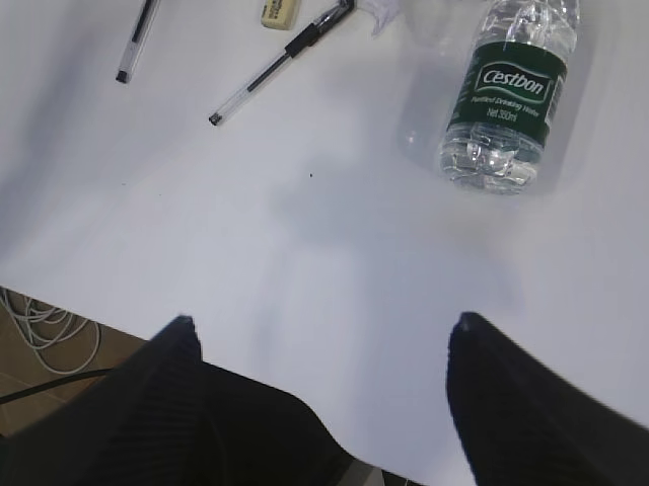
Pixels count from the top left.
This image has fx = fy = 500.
[request] Could you tell me the side and height adjustment to line the gripper up with the small yellow eraser?
Options: right 3 cm and up 6 cm | left 3 cm and down 6 cm | left 3 cm and up 6 cm | right 3 cm and down 6 cm
[reply] left 3 cm and up 6 cm
[request] Gripper-to-bottle alignment offset, please.
Options: right 11 cm and up 1 cm | left 11 cm and up 1 cm
[reply] right 11 cm and up 1 cm
[request] Calculate the gripper-frame translation, excluding approach, that aligns the gripper with the pen @ column 136, row 41.
Options: right 15 cm and down 4 cm | right 15 cm and up 4 cm | left 15 cm and up 4 cm | left 15 cm and down 4 cm
[reply] left 15 cm and up 4 cm
